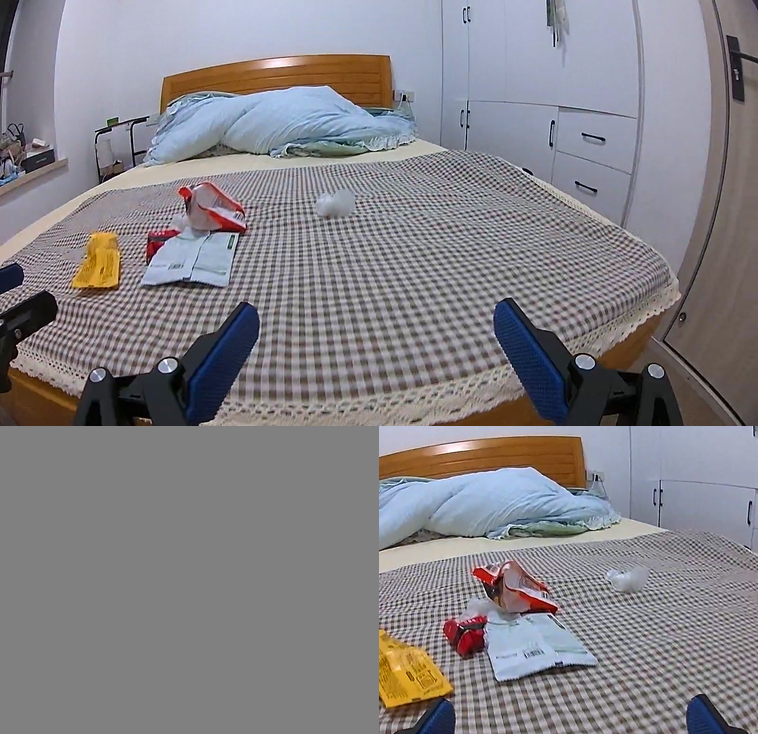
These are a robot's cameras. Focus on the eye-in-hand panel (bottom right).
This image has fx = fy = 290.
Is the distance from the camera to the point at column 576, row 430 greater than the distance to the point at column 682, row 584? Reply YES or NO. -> YES
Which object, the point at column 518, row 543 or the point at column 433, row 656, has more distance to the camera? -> The point at column 518, row 543
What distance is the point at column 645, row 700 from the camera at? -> 26.5 cm
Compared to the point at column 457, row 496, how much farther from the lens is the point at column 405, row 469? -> 39.3 cm
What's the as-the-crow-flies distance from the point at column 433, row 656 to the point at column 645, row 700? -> 27.2 cm
